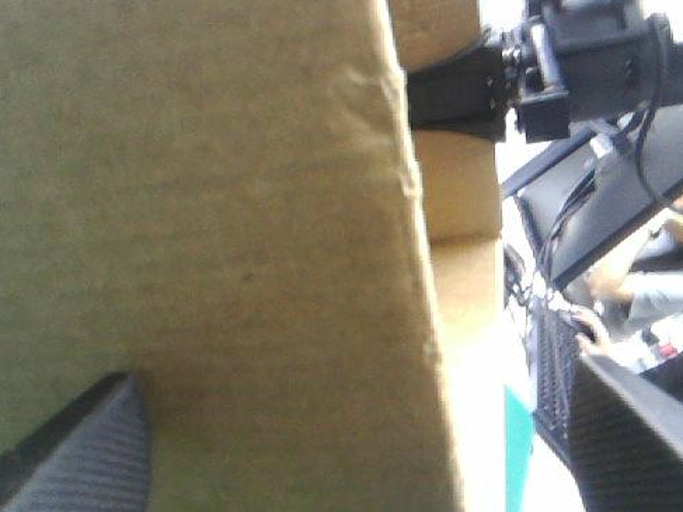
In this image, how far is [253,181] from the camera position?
0.104m

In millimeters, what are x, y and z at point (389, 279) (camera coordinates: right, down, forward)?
(7, 4, 106)

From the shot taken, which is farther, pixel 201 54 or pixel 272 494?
pixel 272 494

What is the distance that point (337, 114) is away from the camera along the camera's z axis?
99 mm

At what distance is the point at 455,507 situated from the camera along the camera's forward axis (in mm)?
120

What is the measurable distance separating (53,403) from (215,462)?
3.0 cm

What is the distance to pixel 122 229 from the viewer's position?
0.110 meters

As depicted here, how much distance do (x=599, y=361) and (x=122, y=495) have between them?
7.8cm

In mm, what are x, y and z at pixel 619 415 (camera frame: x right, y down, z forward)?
(39, 23, 100)

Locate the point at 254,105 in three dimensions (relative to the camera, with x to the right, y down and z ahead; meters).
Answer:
(-0.013, -0.022, 0.100)

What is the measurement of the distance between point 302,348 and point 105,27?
0.057 m

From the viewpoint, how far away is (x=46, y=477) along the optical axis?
86mm

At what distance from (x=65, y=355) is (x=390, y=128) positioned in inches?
2.70

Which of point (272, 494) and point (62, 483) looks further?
point (272, 494)

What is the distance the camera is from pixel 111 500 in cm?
10.5

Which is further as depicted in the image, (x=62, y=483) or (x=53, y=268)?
(x=53, y=268)

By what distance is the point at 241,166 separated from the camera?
104 mm

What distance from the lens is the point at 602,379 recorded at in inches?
4.16

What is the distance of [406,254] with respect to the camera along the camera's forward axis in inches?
4.11

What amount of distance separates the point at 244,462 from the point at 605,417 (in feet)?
0.198
